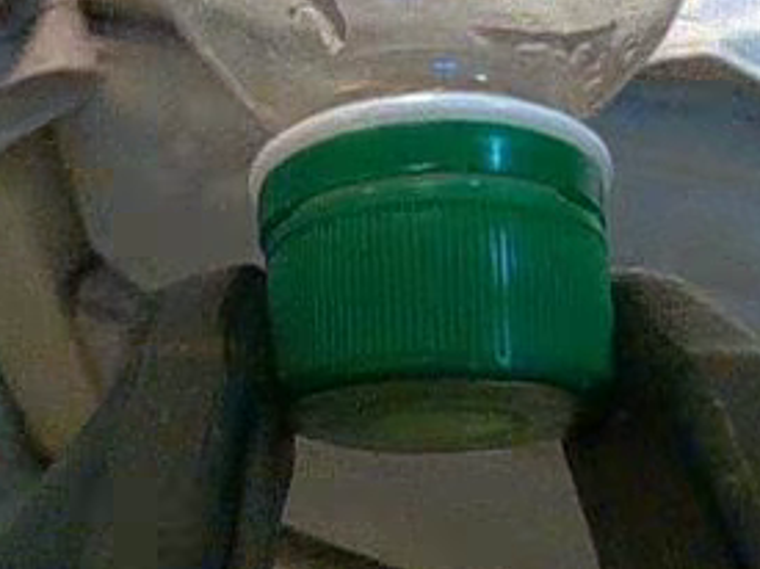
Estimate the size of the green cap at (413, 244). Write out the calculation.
True size ≈ 2.7 cm
Edges: (263, 244), (606, 244)
Size in pixels = 606 − 263 = 343 px
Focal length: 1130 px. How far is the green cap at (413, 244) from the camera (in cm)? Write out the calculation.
Depth = focal length × true size ÷ size in pixels = 1130 × 2.7 ÷ 343 = 8.9 cm
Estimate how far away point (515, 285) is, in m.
0.082
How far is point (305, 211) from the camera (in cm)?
8.8
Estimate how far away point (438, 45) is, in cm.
9.7
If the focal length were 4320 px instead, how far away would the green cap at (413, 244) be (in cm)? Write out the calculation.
Depth = focal length × true size ÷ size in pixels = 4320 × 2.7 ÷ 343 = 34.0 cm
